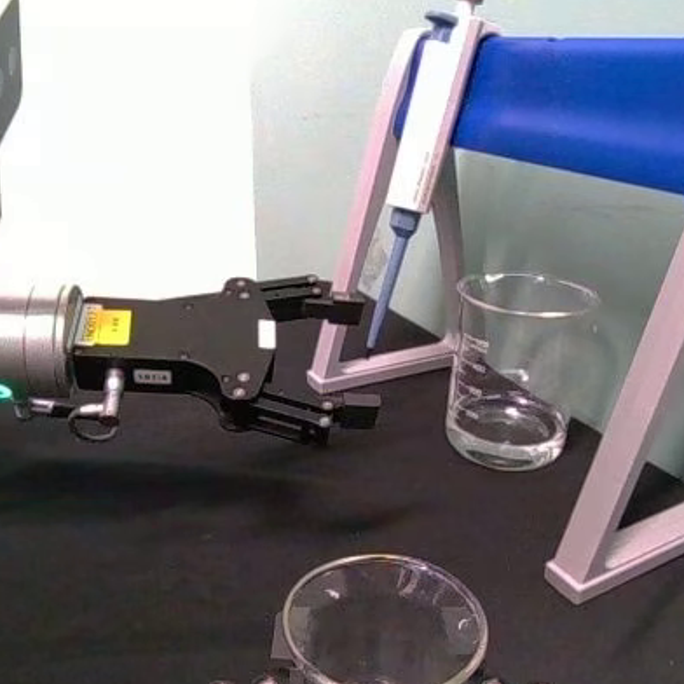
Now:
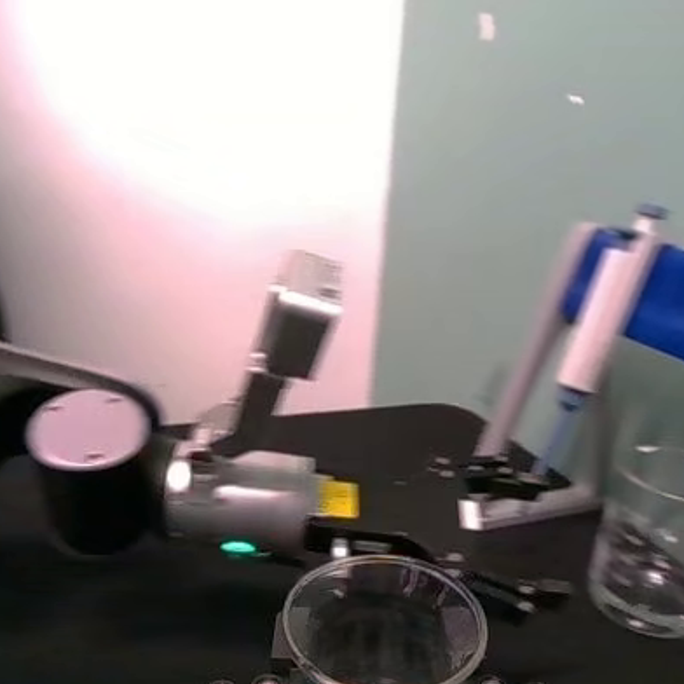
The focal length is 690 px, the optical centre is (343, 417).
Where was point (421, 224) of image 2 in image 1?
[278, 86]
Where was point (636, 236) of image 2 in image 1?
[453, 23]
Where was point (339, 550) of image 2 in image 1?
[113, 382]
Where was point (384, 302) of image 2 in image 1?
[255, 183]
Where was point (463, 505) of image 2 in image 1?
[261, 326]
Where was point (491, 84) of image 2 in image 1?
out of view
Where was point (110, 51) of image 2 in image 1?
out of view
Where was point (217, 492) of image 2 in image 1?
out of view
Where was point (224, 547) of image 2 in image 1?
out of view
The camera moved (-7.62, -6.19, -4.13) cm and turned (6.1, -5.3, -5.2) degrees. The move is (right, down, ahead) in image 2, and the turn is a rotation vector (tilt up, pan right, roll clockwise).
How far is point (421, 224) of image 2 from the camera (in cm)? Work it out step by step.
In image 1: (278, 86)
Lens distortion: small
With the camera's turn undone = (278, 86) rotated by (-6.1, 5.3, 5.2) degrees = (369, 171)
Shift in y = 171 − 224 = -53 px
Pixels from centre = 171 − 417 = -246 px
Depth = (focal length × move down − pixels from centre × move ahead) ÷ shift = (690 × (-6.19) − (-246) × (-4.13)) ÷ (-53) = (-4271.1 − 1015.98) ÷ (-53) = -5287.08 ÷ (-53) = 99.8 cm
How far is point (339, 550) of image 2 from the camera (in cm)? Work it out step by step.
In image 1: (113, 382)
Lens distortion: small
With the camera's turn undone = (113, 382) rotated by (-6.1, 5.3, 5.2) degrees = (183, 438)
Shift in x = 183 − 339 = -156 px
Pixels from centre = 183 − 343 = -160 px
Depth = (focal length × move right − pixels from centre × move ahead) ÷ shift = (690 × (-7.62) − (-160) × (-4.13)) ÷ (-156) = (-5257.8 − 660.8) ÷ (-156) = -5918.6 ÷ (-156) = 37.9 cm
